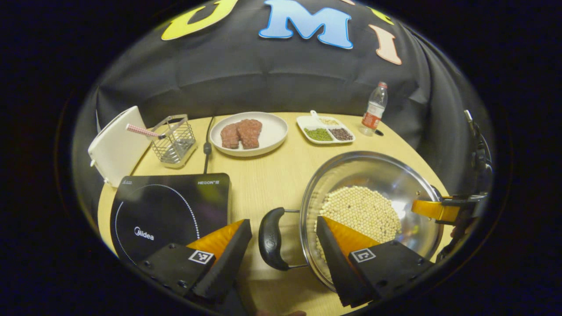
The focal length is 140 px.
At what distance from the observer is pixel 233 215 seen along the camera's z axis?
8.34 inches

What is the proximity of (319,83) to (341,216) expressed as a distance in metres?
0.509

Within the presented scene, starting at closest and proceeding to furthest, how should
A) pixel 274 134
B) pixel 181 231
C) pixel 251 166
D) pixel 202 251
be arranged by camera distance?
pixel 202 251 → pixel 181 231 → pixel 251 166 → pixel 274 134

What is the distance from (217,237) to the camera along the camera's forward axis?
0.327ft

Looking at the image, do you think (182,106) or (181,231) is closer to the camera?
(181,231)

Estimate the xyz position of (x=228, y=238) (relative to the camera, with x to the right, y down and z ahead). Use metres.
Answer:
(-0.048, 0.081, 0.102)

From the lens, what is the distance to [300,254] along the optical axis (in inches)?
6.39

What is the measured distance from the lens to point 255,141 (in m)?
0.346

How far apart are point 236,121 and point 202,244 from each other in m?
0.423

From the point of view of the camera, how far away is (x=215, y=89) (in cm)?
41.3

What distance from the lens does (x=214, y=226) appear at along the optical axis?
13.7cm

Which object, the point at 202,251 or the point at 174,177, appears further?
the point at 174,177

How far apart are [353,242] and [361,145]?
1.223 ft

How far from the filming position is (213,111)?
480 millimetres

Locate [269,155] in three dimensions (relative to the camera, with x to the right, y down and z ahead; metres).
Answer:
(-0.026, -0.013, 0.335)

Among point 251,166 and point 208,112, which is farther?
point 208,112

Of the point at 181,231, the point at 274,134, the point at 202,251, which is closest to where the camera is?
the point at 202,251

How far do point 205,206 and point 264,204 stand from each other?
0.353 ft

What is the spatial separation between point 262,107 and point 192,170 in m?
0.370

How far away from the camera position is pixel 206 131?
41.1cm

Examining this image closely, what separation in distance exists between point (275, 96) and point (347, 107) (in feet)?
1.037

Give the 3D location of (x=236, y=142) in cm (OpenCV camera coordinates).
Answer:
(-11.3, -5.1, 34.5)

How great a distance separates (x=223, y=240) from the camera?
9.7cm
